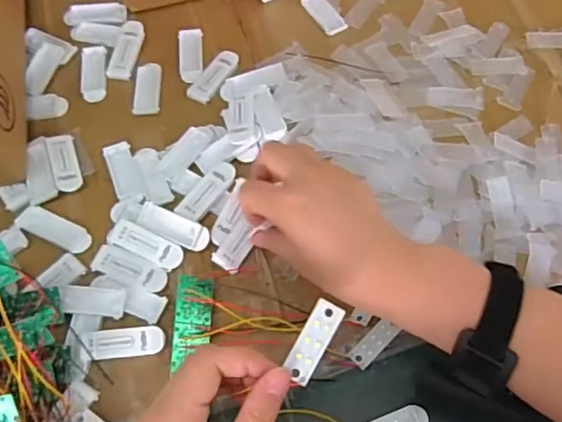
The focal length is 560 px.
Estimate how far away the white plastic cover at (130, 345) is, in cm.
39.9
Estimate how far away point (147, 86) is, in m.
0.49
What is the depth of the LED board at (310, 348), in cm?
30.8
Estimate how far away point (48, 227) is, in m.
0.43
